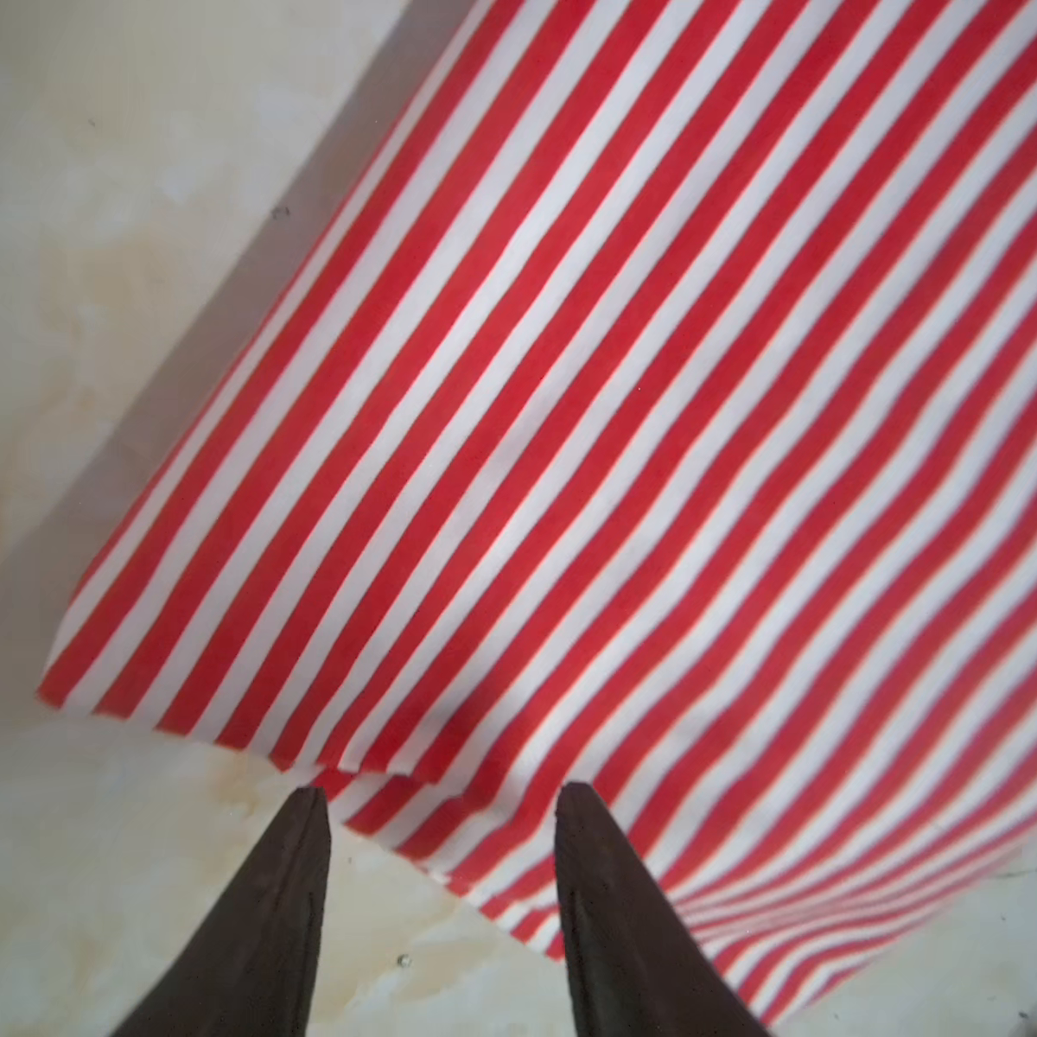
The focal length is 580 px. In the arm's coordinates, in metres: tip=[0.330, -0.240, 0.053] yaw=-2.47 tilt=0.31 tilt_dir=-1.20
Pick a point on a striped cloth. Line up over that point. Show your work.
Striped cloth: pixel (712, 469)
Spot straight below the gripper: (416, 738)
Offset right in the image ≈ 0.056 m
Offset up in the image ≈ 0.053 m
Image right, in the arm's axes = (cos(yaw), sin(yaw)) = (cos(-2.47), sin(-2.47)) = (-0.783, -0.622)
Image up, in the arm's axes = (-sin(yaw), cos(yaw)) = (0.622, -0.783)
Move = offset right · image right + offset up · image up = 0.056 · (-0.783, -0.622) + 0.053 · (0.622, -0.783) = (-0.011, -0.076) m
Target = tip + move = (0.330, -0.240) + (-0.011, -0.076) = (0.319, -0.316) m
Length of the move = √((-0.011)² + (-0.076)²) = 0.077 m
Already lined up (within 0.02 m)? 0.077 ≥ 0.02, so no
